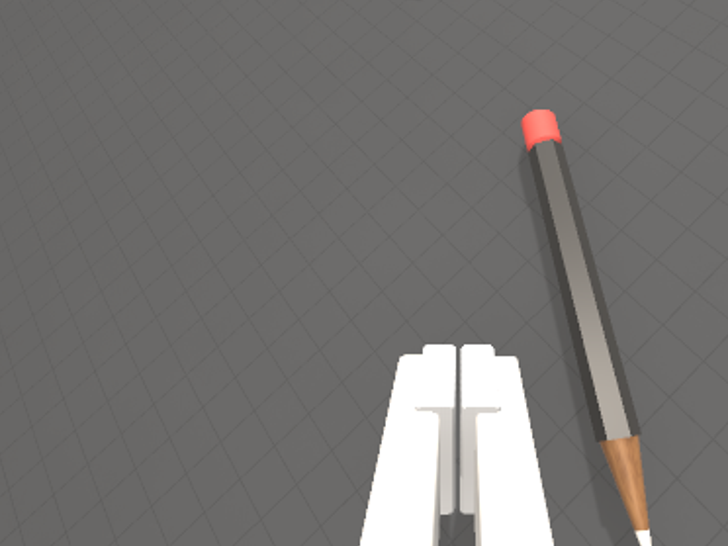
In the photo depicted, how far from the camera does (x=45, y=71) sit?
0.747 ft

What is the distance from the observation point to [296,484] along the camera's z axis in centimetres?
13.3

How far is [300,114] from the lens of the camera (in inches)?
6.61

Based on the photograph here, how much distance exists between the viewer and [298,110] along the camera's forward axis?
6.64 inches

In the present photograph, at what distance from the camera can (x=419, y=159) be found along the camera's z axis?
0.145m

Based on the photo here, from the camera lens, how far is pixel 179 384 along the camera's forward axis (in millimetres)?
155

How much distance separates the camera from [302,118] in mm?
167

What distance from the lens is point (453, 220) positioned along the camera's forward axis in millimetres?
135

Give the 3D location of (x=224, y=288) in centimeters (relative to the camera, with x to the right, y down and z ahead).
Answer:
(-3.8, 0.3, 15.9)

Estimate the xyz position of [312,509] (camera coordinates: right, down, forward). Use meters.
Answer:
(-0.010, 0.052, 0.130)
